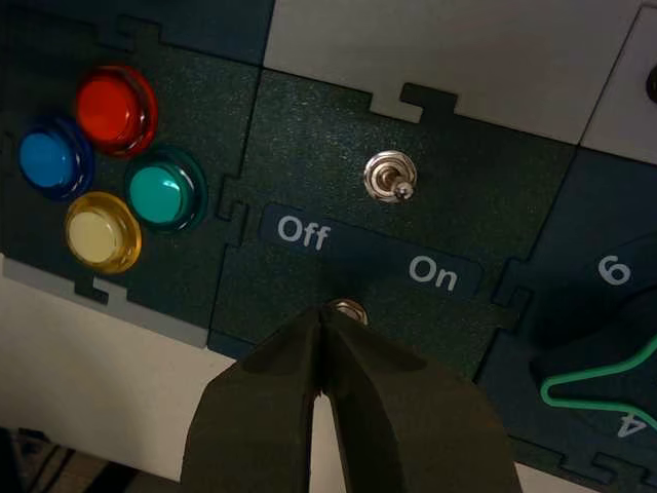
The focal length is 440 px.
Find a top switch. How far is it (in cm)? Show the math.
Position in the image: (388, 178)
Opposite edges: (363, 176), (416, 176)
Apparent span = 416 − 363 = 53 px
True span ≈ 1.7 cm
Depth = focal length × true span ÷ apparent span = 440 × 1.7 ÷ 53 = 14.1 cm
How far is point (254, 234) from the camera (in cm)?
16.0
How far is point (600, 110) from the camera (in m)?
0.12
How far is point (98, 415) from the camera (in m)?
0.31
